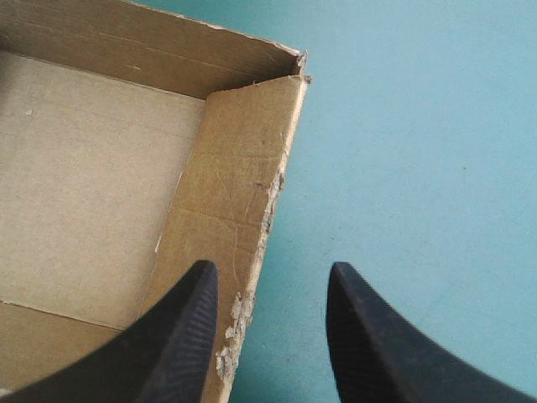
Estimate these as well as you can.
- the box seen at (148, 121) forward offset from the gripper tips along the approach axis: 195 millimetres.
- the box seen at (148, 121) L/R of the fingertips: Left.
